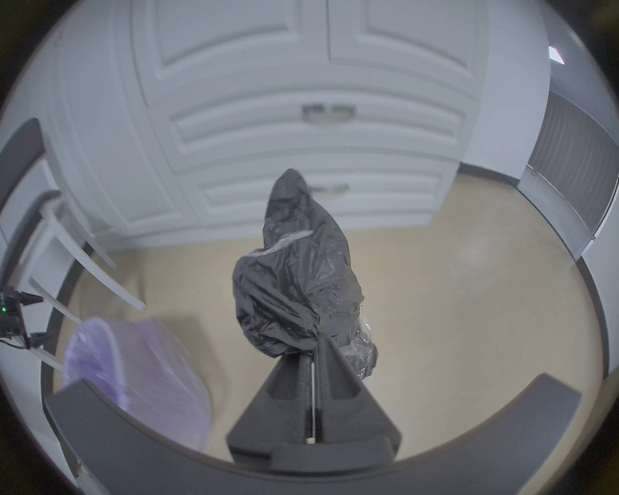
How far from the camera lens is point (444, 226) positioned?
55.4 cm

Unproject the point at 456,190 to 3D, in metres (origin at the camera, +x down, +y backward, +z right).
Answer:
(-0.328, -0.745, 0.855)

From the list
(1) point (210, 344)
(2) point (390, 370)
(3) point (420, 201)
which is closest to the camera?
(2) point (390, 370)

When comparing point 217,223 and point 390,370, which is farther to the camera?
point 217,223

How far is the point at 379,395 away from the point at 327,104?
1.917 feet

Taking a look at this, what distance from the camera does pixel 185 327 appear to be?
0.353 m

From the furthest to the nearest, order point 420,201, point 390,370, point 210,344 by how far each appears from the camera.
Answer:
point 420,201 → point 210,344 → point 390,370

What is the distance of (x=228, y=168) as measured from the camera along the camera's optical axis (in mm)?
352

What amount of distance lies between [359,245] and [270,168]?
1.099 ft

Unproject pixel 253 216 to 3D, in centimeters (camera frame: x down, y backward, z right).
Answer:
(-9.1, -46.7, -16.1)

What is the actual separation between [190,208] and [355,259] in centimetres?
51.0

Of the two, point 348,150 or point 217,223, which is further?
point 217,223

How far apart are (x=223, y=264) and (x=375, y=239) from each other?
0.488 meters

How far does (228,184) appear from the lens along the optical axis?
38.5 cm

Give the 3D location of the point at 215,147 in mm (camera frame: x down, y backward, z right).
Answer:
(-224, -309, -209)

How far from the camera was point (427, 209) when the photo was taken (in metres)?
0.476

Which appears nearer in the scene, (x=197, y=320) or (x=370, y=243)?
(x=197, y=320)

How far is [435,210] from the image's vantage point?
484 mm

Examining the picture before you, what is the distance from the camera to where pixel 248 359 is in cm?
31.3

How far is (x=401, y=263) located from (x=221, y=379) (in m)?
0.551

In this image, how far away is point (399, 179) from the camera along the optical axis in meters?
0.397

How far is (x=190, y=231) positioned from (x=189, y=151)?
294mm

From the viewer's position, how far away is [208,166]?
1.116ft
